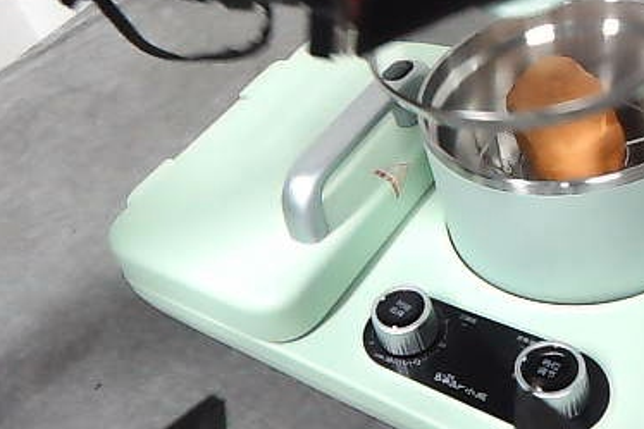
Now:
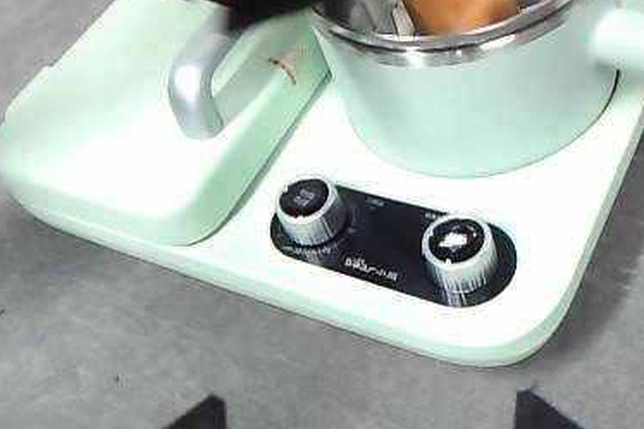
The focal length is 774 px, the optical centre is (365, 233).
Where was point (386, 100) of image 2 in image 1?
[488, 221]
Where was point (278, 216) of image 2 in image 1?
[372, 323]
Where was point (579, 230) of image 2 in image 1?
out of view
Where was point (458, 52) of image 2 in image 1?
[564, 184]
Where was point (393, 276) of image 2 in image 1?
[482, 396]
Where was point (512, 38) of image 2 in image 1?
[620, 175]
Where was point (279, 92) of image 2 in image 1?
[383, 203]
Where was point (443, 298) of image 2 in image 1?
hidden
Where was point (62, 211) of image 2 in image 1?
[168, 296]
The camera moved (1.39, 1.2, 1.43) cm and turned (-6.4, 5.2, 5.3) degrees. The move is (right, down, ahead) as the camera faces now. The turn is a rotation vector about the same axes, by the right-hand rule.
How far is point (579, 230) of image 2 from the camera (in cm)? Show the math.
In image 1: out of view, so can't triangulate
Depth ≈ 36.5 cm
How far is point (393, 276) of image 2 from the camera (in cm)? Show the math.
In image 1: (482, 396)
Lens distortion: small
With the camera's turn undone = (482, 396) rotated by (6.4, -5.2, -5.3) degrees = (420, 298)
Shift in x = 420 - 393 = 27 px
Pixels from centre = 420 - 365 = 55 px
Depth = (focal length × move right - pixels from centre × move ahead) / shift = (774 × 1.39 - 55 × 1.43) / 27 = (1075.86 - 78.65) / 27 = 997.21 / 27 = 36.9 cm
